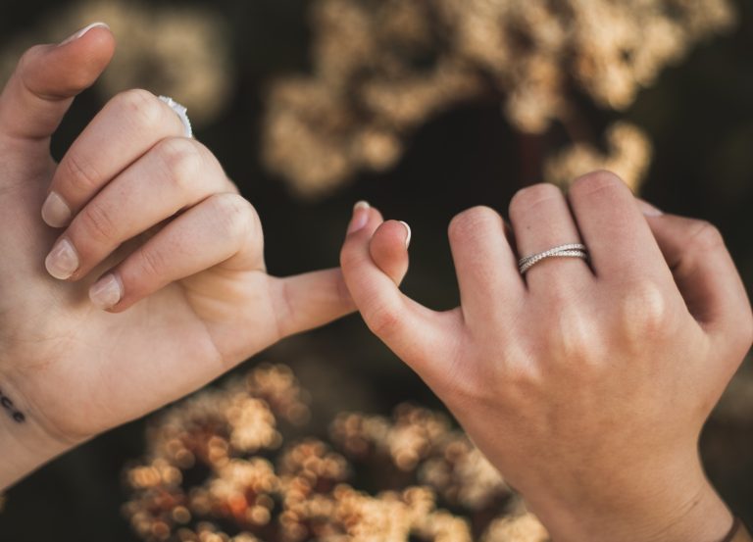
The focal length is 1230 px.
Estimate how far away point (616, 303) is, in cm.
30.3
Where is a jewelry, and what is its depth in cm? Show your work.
Pixel: (554, 254)
Endpoints: (518, 264), (586, 248)
Apparent size = √((586 − 518)² + (264 − 248)²) = 70 px
Physical size ≈ 1.8 cm
Distance = focal length × physical size / apparent size = 1230 × 1.8 / 70 = 31.6 cm
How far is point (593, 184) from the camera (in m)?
0.322
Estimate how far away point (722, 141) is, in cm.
45.1
